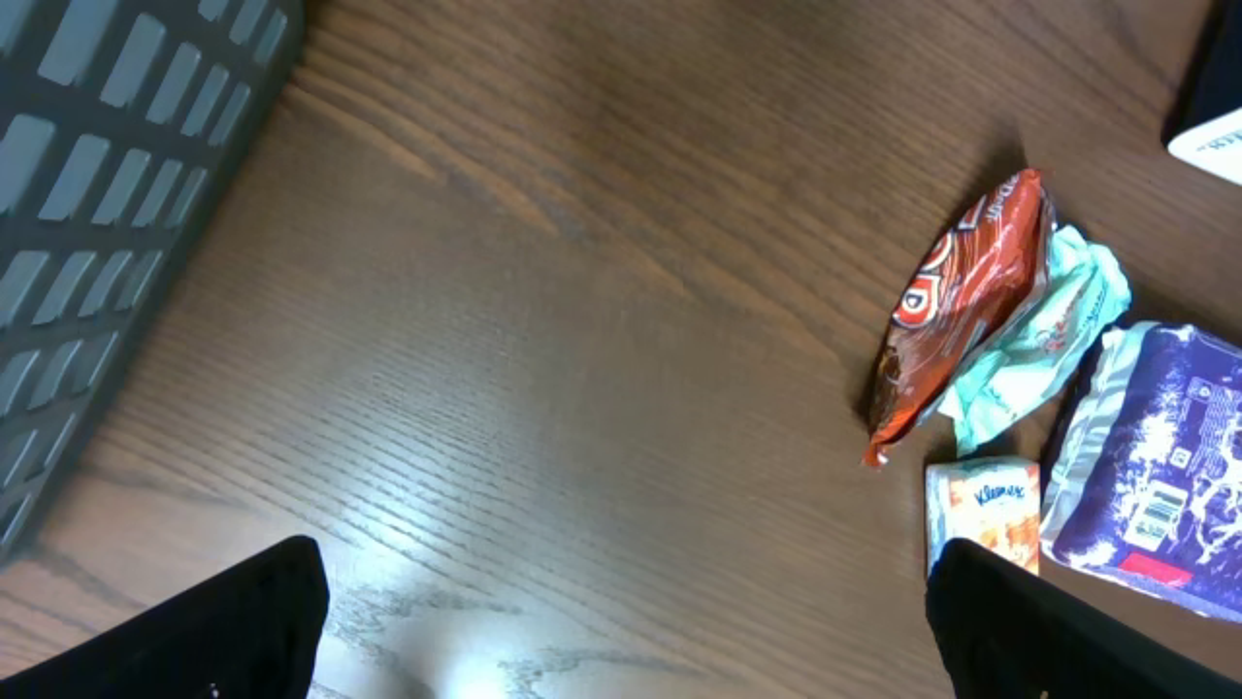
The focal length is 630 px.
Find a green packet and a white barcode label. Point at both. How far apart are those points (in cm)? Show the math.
Green packet: at (1015, 371), depth ≈ 30.2 cm
White barcode label: at (1161, 505), depth ≈ 30.2 cm
Offset across the image ≈ 9.6 cm
Depth offset = 30.2 − 30.2 = 0.0 cm
Total distance = √(offset across the image² + depth offset²) = √(9.6² + 0.0²) = 9.6 cm
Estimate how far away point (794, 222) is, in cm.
32.5
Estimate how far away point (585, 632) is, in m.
0.332
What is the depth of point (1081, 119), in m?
0.340
